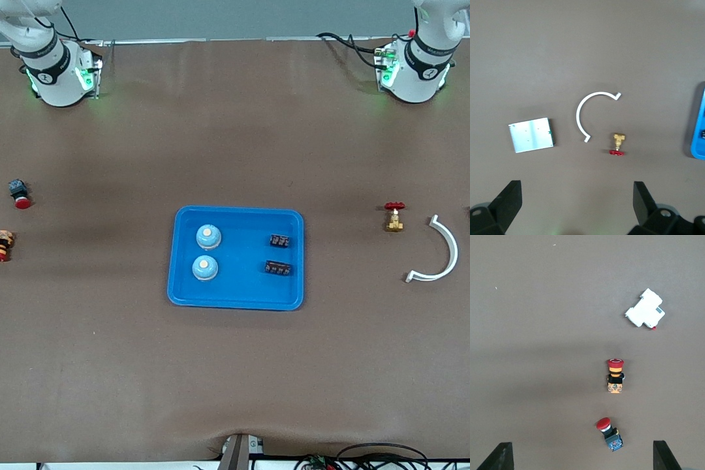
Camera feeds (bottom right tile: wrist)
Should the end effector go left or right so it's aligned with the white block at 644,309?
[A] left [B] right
B

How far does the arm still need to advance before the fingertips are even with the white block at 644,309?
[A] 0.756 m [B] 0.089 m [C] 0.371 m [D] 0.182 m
C

